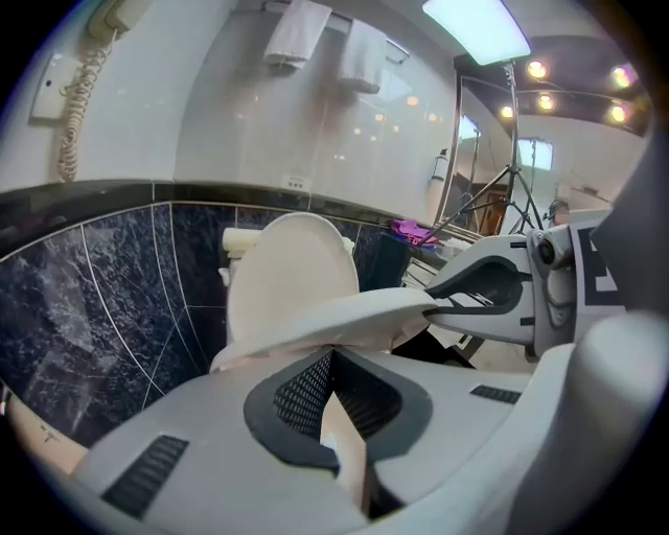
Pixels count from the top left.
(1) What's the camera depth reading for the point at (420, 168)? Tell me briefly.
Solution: Estimated at 61.8cm.
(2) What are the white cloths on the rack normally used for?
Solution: Drying hands or body
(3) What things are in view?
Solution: A toilet with its lid up, white towels on a rack, a lit panel on a tripod, a mirror, a coiled cord and white-and-grey robot parts are in view.
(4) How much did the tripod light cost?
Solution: I can't tell the tripod light's price from a photo.
